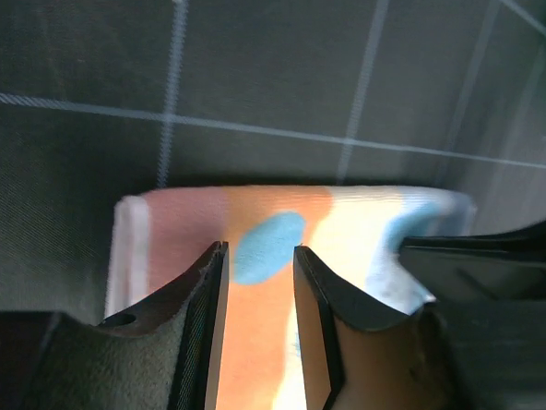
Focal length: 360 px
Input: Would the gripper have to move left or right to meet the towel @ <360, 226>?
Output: Right
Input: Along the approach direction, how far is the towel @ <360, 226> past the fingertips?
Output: Approximately 48 mm
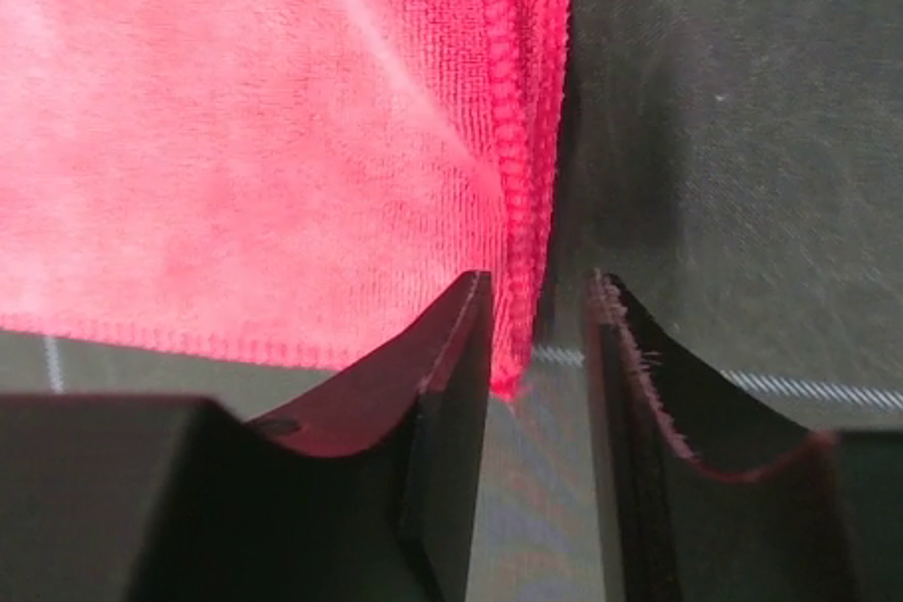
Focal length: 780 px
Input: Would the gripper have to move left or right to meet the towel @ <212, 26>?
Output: Left
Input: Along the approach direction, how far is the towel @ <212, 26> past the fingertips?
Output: Approximately 48 mm
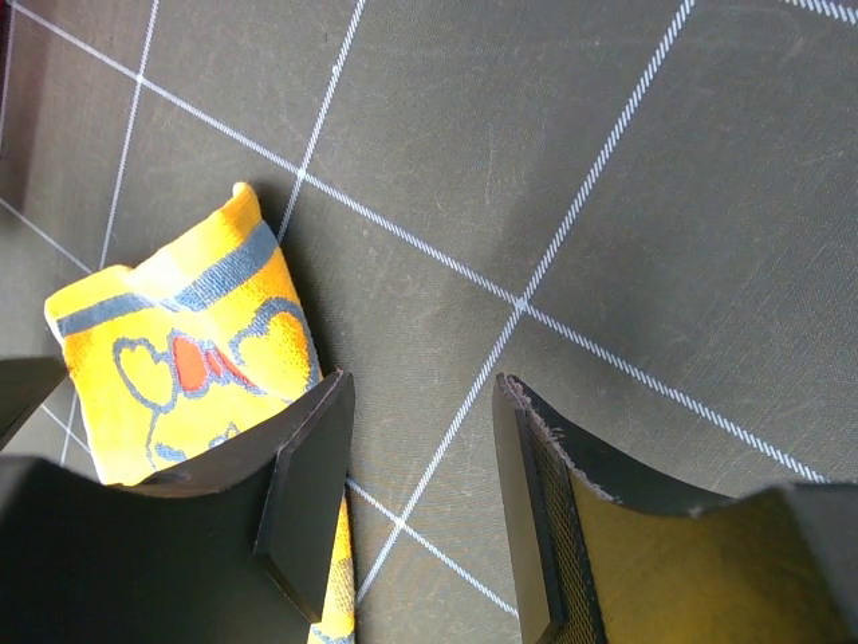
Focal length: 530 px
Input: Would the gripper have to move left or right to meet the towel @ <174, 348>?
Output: Left
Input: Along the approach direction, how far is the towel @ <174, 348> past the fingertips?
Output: Approximately 74 mm
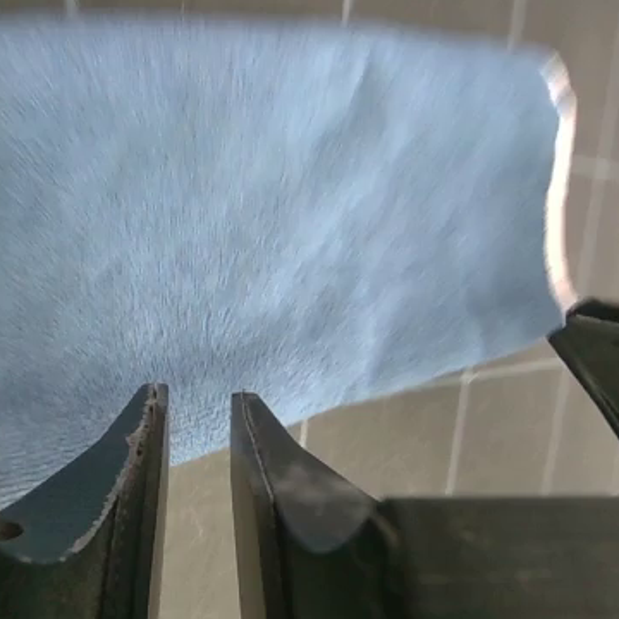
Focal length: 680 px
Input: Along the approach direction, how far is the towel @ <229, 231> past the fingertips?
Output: Approximately 71 mm
